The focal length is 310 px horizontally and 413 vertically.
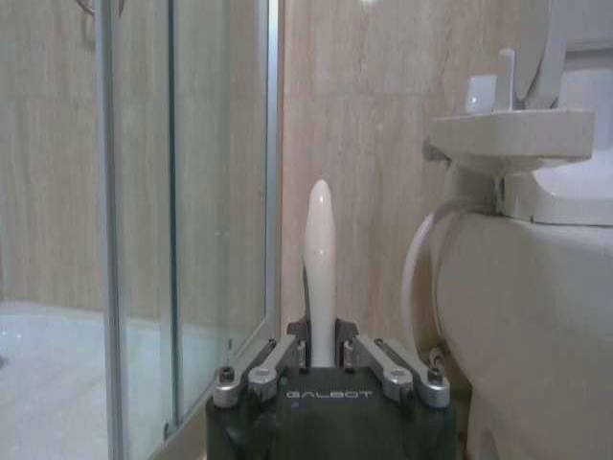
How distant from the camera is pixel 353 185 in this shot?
0.609 meters

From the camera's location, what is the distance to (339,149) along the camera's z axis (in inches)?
24.13

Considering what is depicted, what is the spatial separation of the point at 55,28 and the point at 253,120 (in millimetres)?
494

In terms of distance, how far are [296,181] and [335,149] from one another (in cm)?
9.2

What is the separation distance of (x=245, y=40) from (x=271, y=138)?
0.454ft

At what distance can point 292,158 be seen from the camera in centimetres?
63.2

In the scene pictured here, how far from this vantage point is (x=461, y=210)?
47.6 centimetres

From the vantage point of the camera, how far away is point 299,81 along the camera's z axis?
626 mm

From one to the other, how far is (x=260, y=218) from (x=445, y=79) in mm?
404

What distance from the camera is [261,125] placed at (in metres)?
0.593

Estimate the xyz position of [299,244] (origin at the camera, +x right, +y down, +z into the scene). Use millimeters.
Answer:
(-19, 14, 649)

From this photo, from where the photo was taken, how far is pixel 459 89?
0.580 m

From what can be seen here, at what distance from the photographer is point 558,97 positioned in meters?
0.352

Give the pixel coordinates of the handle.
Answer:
[320, 257]

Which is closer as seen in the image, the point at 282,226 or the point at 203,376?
the point at 203,376

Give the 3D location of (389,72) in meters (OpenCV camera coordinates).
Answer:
(0.156, -0.235, 0.592)

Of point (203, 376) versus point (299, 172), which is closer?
point (203, 376)
